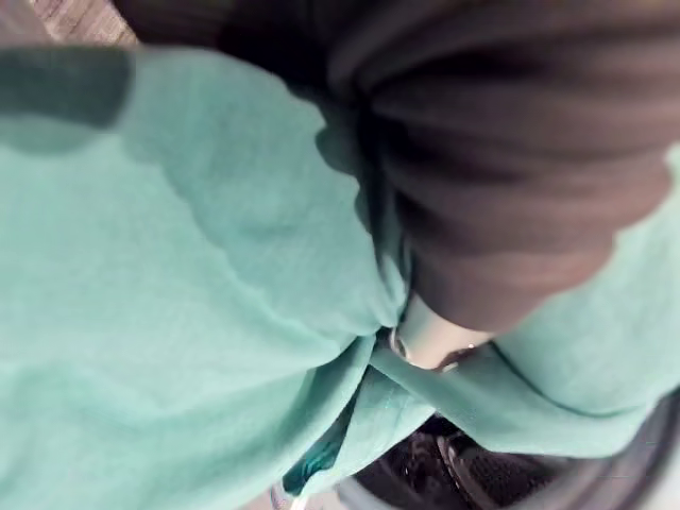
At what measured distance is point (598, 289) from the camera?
77mm

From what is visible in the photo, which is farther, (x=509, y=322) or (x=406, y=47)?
(x=509, y=322)

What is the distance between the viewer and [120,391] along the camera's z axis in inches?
2.52

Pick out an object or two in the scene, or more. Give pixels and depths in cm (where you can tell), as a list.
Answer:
- garment (160, 320): 5.9 cm
- dark drum (478, 468)

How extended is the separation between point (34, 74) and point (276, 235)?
0.042 m

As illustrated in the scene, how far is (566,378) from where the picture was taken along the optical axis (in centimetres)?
9.1

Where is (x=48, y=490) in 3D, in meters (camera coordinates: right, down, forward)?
(-0.059, 0.045, 0.062)

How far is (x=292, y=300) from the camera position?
65mm

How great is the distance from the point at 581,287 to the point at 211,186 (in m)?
0.086

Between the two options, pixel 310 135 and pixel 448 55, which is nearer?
pixel 448 55

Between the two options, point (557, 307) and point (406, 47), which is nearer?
point (406, 47)

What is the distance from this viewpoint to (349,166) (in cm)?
6.5

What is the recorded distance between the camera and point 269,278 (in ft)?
0.205

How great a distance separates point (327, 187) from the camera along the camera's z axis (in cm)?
6.3

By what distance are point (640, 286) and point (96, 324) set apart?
114 millimetres

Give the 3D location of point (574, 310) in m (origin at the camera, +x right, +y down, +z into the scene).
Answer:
(0.058, 0.012, 0.083)

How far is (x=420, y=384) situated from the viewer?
0.308ft

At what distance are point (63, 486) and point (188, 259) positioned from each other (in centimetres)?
5.4
